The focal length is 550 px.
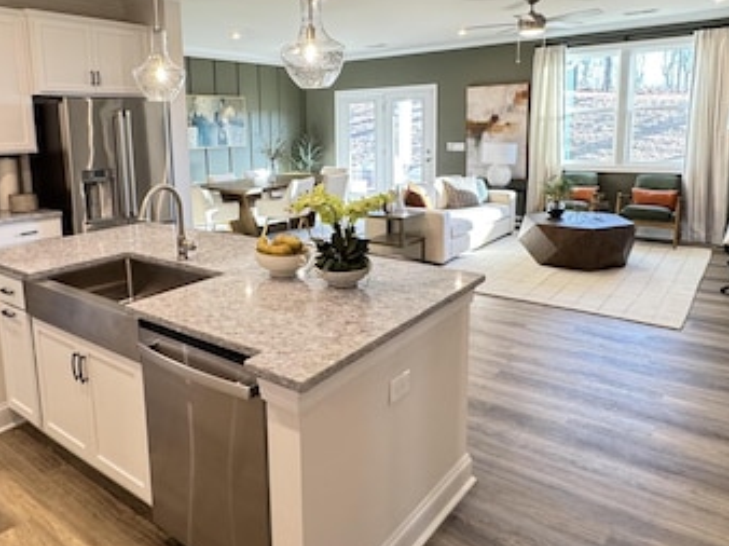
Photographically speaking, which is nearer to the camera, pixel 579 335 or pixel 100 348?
pixel 100 348

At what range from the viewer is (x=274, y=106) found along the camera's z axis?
31.3 feet

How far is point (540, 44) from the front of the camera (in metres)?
7.64

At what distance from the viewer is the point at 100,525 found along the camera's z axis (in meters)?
2.26

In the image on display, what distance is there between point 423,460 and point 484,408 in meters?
1.08

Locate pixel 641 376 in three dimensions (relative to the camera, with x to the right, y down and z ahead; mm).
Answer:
(1663, 595, 3603)

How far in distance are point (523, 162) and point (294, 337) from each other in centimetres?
706

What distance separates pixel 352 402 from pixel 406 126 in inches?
314

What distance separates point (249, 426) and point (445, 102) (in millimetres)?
7801

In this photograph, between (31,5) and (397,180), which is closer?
(31,5)

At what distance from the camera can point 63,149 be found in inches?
160

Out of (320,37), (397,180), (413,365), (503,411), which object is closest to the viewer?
(413,365)

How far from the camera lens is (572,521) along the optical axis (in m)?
2.38

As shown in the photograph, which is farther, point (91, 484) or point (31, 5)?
point (31, 5)

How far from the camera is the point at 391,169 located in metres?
9.53

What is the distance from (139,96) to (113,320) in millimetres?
3151

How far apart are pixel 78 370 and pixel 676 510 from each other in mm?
2516

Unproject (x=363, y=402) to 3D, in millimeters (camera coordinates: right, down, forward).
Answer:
(-16, 391, 1792)

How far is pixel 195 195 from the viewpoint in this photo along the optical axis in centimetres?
781

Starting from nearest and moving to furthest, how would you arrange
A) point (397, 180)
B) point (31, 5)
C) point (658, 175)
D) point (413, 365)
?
1. point (413, 365)
2. point (31, 5)
3. point (658, 175)
4. point (397, 180)

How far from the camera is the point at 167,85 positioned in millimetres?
2896

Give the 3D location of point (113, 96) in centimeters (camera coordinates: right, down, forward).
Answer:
(-215, -152, 438)

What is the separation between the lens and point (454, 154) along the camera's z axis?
28.6ft
